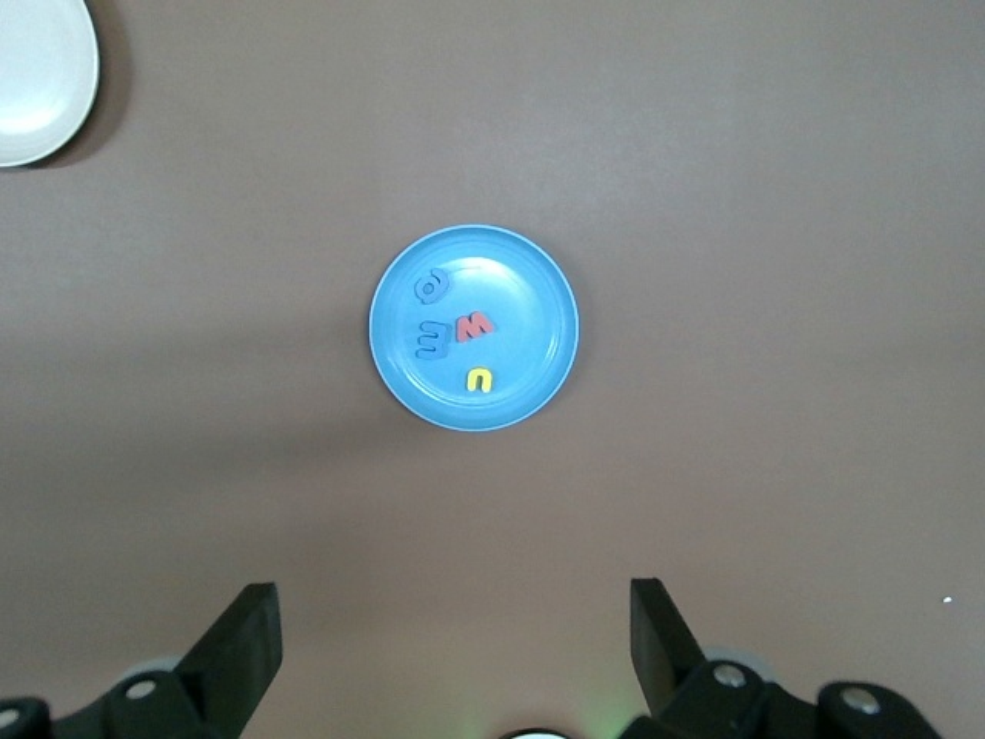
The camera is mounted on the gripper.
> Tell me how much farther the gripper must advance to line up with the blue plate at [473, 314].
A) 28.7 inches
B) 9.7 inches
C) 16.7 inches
C) 16.7 inches
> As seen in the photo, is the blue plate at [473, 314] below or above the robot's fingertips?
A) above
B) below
A) above
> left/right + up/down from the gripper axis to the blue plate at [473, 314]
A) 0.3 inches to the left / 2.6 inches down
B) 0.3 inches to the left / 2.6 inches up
B) 0.3 inches to the left / 2.6 inches up
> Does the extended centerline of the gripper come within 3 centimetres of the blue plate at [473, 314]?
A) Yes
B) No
B) No
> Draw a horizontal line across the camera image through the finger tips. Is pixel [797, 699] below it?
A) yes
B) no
A) yes
